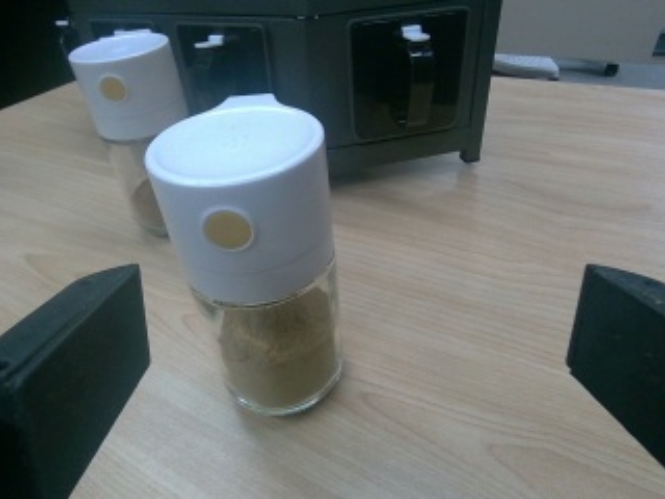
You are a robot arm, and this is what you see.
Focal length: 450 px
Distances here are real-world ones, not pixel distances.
1. Give an estimate of the distance between pixel (198,327) and pixel (508,36).
roughly 164.1 cm
2. Distance of pixel (198,327) from the lens?
roughly 26.5 cm
3. Q: distance between pixel (219,165) and pixel (254,358)?
roughly 8.2 cm
4. Check which of pixel (161,159) and pixel (397,466) is farther from the camera.
pixel (397,466)
5. Distance of pixel (219,165) from camera < 7 cm?
nope
6. Roughly how far is pixel (161,159) from pixel (397,466) in the actual scene?
roughly 15.3 cm
7. How much further away from here is pixel (508,36) than pixel (460,111)?
roughly 120.1 cm
8. In this picture, how far from the camera is pixel (254,358)?
roughly 18.1 cm
